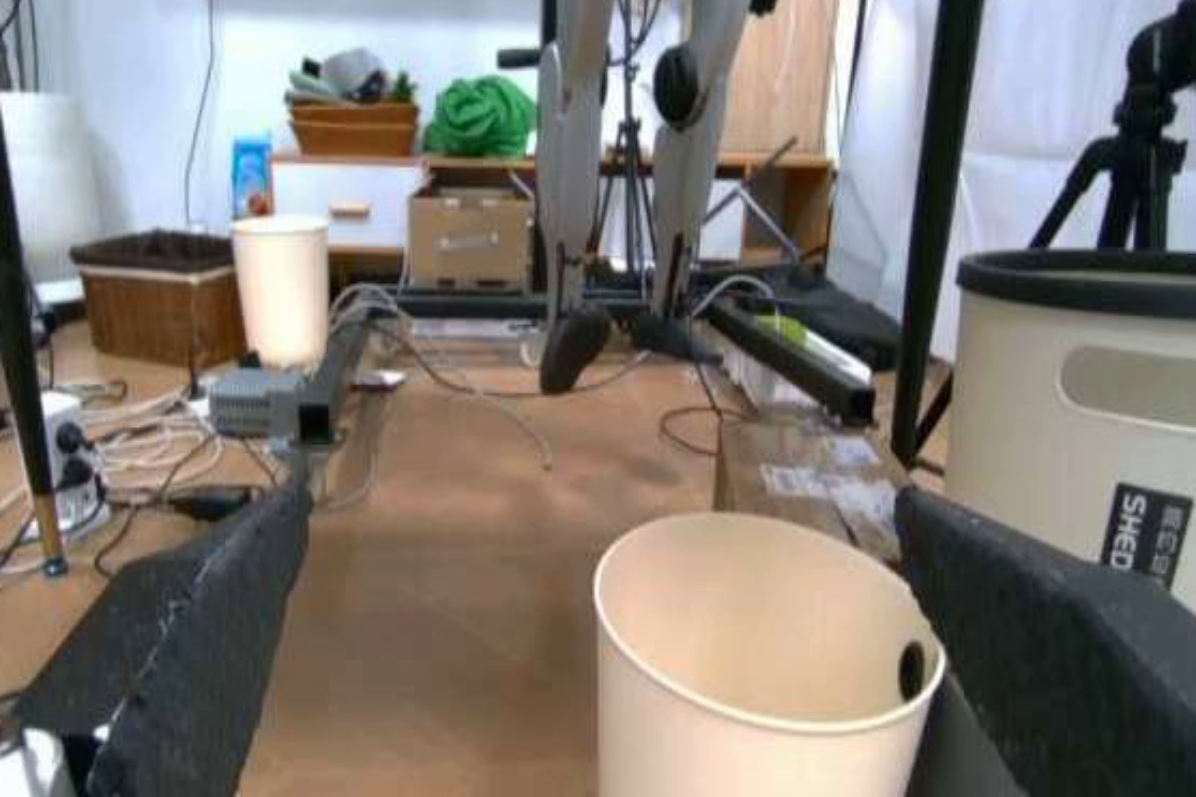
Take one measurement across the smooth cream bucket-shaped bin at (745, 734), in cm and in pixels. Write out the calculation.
Real size ~ 19.7 cm
Edges: (598, 734), (922, 734)
Apparent size = 922 - 598 = 324 px
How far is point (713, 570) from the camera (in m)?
0.575
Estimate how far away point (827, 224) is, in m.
2.361
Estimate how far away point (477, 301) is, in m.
1.839
